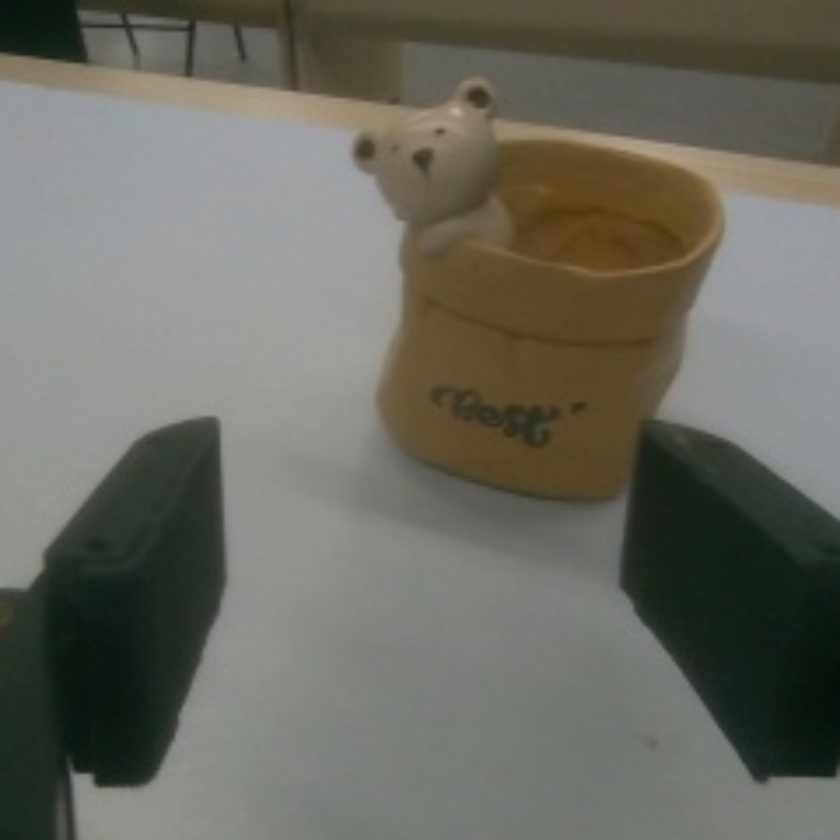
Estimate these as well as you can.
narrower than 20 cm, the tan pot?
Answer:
yes
